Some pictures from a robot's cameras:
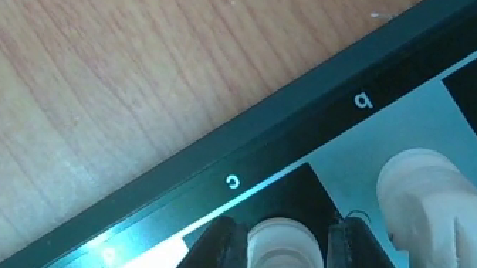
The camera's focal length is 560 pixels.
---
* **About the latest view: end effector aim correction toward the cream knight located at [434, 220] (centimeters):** 2 right, 2 up
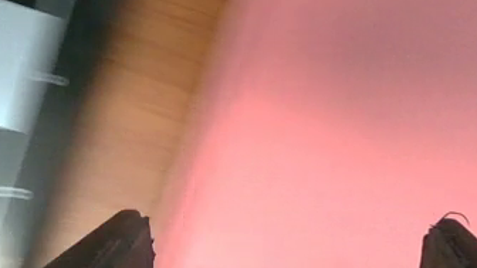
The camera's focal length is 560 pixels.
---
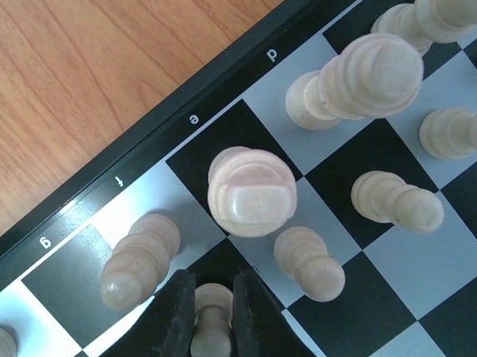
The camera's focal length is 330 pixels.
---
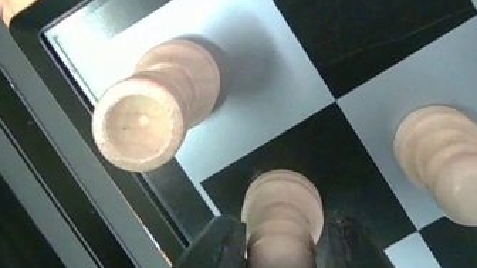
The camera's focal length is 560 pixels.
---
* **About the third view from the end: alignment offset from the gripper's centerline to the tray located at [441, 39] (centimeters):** 5 right, 0 up
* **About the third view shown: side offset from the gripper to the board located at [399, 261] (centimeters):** 6 right
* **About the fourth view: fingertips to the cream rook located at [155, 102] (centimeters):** 4
